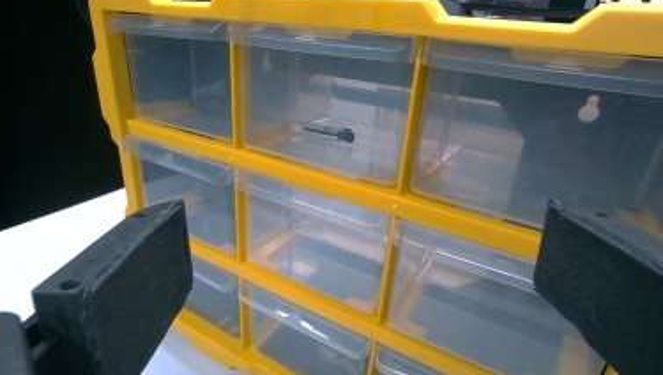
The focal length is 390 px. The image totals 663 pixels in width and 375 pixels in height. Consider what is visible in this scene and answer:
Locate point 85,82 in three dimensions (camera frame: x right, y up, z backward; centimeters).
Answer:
(-86.8, 37.2, -134.7)

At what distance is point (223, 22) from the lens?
0.235 metres

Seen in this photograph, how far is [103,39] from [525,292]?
335mm

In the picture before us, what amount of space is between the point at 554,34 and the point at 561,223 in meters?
0.098

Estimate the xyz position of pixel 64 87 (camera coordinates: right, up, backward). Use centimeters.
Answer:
(-90.8, 34.0, -129.5)

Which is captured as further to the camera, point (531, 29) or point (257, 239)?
point (257, 239)

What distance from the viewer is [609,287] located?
76 millimetres

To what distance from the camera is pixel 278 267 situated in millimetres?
293

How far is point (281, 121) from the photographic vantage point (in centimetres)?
24.7

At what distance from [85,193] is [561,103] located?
1.644 m

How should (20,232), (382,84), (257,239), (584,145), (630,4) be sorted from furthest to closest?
(20,232), (257,239), (382,84), (584,145), (630,4)

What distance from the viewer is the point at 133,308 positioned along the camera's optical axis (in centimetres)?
7.2

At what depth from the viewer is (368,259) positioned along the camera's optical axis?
24.7cm

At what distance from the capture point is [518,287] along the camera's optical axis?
7.38 inches

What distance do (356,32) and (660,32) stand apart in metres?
0.122

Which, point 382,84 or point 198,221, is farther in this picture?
point 198,221

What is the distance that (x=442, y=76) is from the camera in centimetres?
18.5
